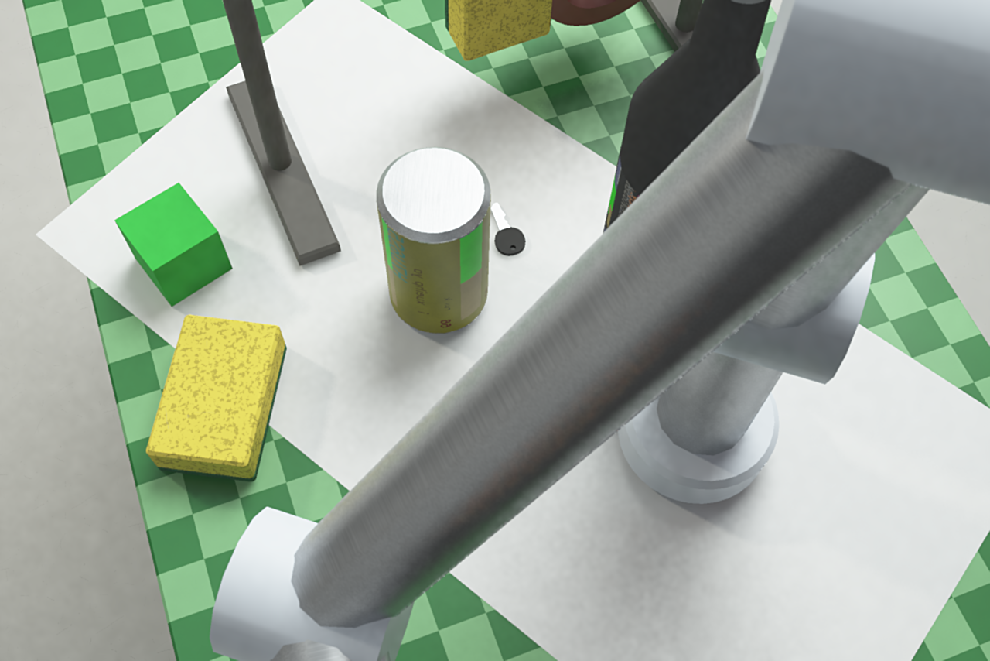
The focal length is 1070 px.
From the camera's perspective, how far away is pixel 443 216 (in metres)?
0.603

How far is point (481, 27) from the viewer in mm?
718

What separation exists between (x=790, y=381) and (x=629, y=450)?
4.93 inches

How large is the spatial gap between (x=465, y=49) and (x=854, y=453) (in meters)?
0.370

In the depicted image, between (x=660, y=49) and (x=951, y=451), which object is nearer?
(x=951, y=451)

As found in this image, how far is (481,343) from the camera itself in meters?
0.704

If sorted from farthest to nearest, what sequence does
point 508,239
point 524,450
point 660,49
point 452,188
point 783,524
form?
1. point 660,49
2. point 508,239
3. point 783,524
4. point 452,188
5. point 524,450

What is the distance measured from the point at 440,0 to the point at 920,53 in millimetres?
615

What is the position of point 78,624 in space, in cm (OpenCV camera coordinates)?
(-48.5, 34.2, 124.6)

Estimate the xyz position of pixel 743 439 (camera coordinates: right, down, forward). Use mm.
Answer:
(149, 65, 639)

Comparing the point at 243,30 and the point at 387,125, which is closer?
the point at 243,30

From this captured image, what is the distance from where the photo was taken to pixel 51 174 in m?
1.529

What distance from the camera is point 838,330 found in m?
0.473

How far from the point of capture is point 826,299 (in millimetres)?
447

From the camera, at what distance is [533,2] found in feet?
2.361

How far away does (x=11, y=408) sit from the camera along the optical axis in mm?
1366

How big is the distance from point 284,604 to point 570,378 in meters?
0.196
